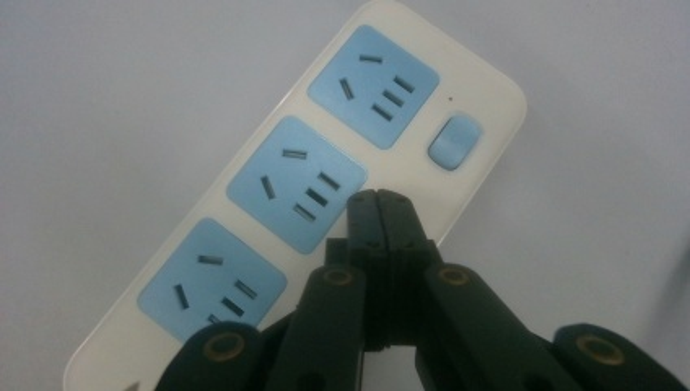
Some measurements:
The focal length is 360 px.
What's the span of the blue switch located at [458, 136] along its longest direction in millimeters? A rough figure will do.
18 mm
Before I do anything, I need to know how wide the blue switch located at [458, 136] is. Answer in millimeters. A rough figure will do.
10 mm
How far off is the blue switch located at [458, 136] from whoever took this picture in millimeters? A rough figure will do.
110 mm
